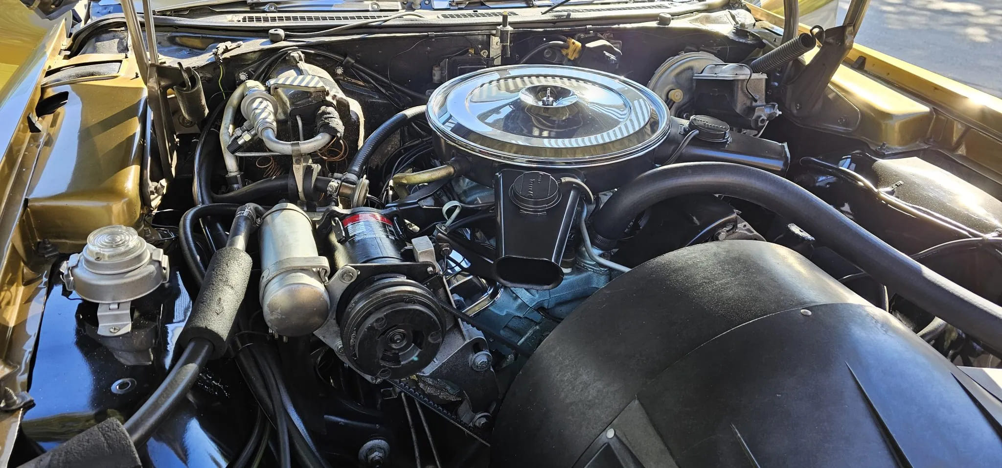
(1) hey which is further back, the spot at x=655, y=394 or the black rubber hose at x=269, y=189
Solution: The black rubber hose at x=269, y=189
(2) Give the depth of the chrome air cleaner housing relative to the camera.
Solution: 1.30 meters
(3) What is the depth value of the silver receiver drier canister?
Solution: 0.99 meters
